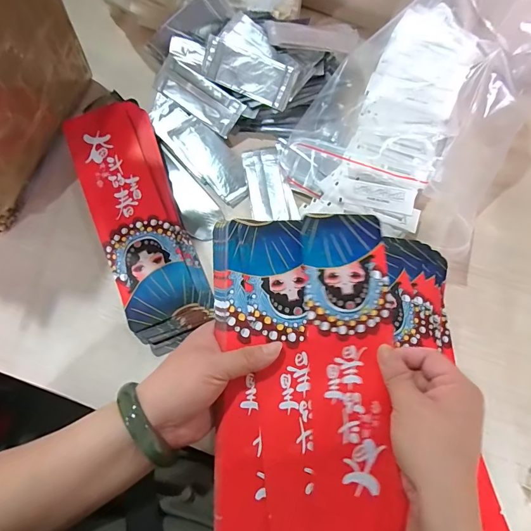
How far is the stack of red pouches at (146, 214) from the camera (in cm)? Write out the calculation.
Edge pixels: (96, 107), (181, 340)
True span ~ 29.3 cm
Span in pixels = sqrt((181 - 96)**2 + (340 - 107)**2) = 248 px
Focal length ~ 360 px
Depth = focal length * true span / span in pixels = 360 * 29.3 / 248 = 42.5 cm
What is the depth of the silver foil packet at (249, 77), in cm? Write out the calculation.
Edge pixels: (204, 56), (291, 91)
True span ~ 11.9 cm
Span in pixels = sqrt((291 - 204)**2 + (91 - 56)**2) = 94 px
Depth = focal length * true span / span in pixels = 360 * 11.9 / 94 = 45.6 cm
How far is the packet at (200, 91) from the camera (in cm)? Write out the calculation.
Edge pixels: (159, 70), (236, 122)
True span ~ 12.0 cm
Span in pixels = sqrt((236 - 159)**2 + (122 - 70)**2) = 93 px
Depth = focal length * true span / span in pixels = 360 * 12.0 / 93 = 46.5 cm
